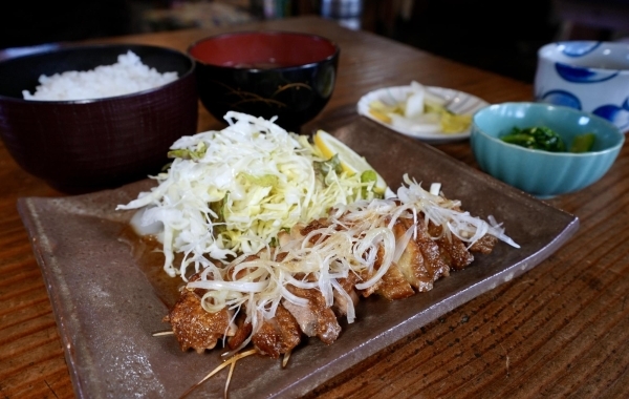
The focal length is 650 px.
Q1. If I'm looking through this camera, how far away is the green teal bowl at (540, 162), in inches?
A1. Around 16.5 in

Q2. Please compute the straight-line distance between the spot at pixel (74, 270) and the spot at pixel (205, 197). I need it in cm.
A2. Around 9.0 cm

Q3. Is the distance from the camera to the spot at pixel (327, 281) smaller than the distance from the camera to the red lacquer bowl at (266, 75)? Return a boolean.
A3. True

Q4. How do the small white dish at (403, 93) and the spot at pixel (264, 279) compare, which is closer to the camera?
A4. The spot at pixel (264, 279)

